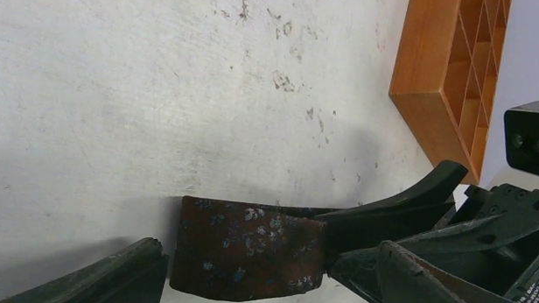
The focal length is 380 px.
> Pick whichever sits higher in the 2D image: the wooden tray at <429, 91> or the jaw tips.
the wooden tray at <429, 91>
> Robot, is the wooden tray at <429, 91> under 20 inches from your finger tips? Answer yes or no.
yes
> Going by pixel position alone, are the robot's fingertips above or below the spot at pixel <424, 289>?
above
